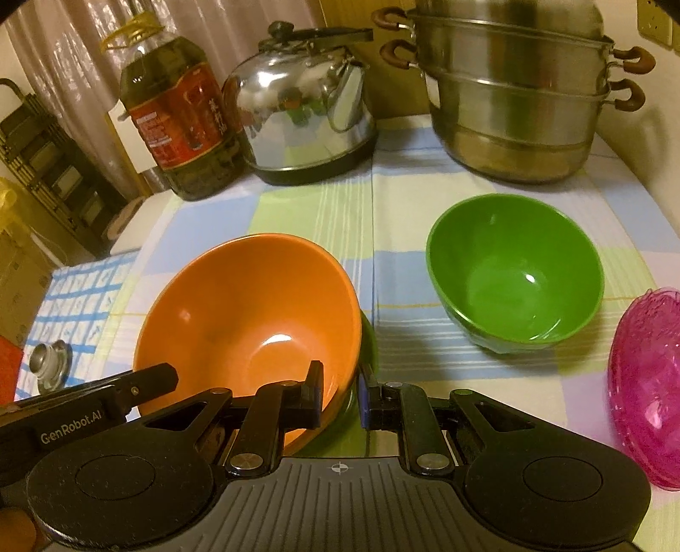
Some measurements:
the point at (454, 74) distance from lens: 292 mm
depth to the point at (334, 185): 450 mm
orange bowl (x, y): (254, 314)
